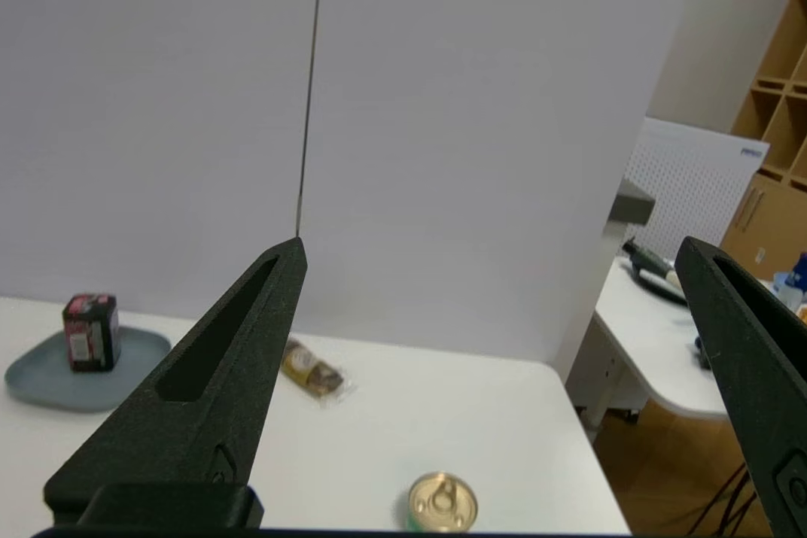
Question: From end to end, how long is the box?
Answer: About 8.7 centimetres.

Question: How far does the camera sit from the box?
Answer: About 51.3 centimetres.

